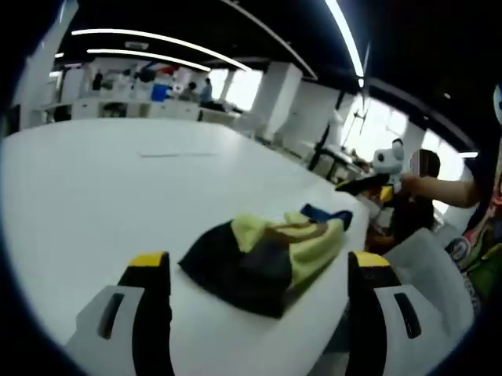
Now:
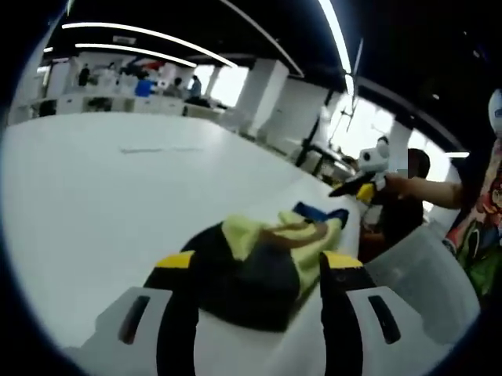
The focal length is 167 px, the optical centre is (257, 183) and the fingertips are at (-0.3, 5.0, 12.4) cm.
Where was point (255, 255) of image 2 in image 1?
[257, 248]
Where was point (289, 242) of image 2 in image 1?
[287, 238]
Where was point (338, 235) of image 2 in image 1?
[340, 234]
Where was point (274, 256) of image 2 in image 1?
[274, 249]
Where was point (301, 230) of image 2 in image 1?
[303, 228]
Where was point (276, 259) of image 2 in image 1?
[275, 252]
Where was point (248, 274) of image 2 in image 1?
[250, 263]
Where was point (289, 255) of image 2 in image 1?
[287, 249]
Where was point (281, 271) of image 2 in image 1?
[278, 262]
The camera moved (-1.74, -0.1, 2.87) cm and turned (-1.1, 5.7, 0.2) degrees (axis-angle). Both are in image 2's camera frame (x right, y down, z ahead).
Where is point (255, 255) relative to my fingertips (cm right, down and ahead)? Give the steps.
Same point in image 1: (257, 248)
Lens distortion: small
With the camera's turn undone = (257, 248) rotated by (1.1, -5.7, -0.2) degrees = (241, 245)
Parallax in x = 241 - 255 = -14 px
Pixels from centre = 241 - 257 = -16 px
Depth = (focal length × move right - pixels from centre × move ahead) / parallax = (167 × (-1.74) - (-16) × 2.87) / (-14) = (-290.58 - (-45.92)) / (-14) = -244.66 / (-14) = 17.5 cm
Right of the camera ≈ -0.3 cm
Down from the camera ≈ 8.1 cm
From the fingertips = (right, down, depth) - fingertips = (-0.3, 8.1, 17.5) - (-0.3, 5.0, 12.4) = (0.0, 3.1, 5.1) cm
If I closed now, would that point be between the fingertips? no
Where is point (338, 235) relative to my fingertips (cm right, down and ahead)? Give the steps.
Same point in image 1: (340, 234)
Lens distortion: large, but it mostly cancels out here
With the camera's turn undone = (340, 234) rotated by (1.1, -5.7, -0.2) degrees = (320, 228)
Parallax in x = 320 - 338 = -18 px
Pixels from centre = 320 - 257 = 63 px
Depth = (focal length × move right - pixels from centre × move ahead) / parallax = (167 × (-1.74) - 63 × 2.87) / (-18) = (-290.58 - 180.81) / (-18) = -471.39 / (-18) = 26.2 cm
Right of the camera ≈ 14.4 cm
Down from the camera ≈ 9.2 cm
From the fingertips = (right, down, depth) - fingertips = (14.4, 9.2, 26.2) - (-0.3, 5.0, 12.4) = (14.7, 4.2, 13.8) cm
If I closed now, would that point be between the fingertips? no
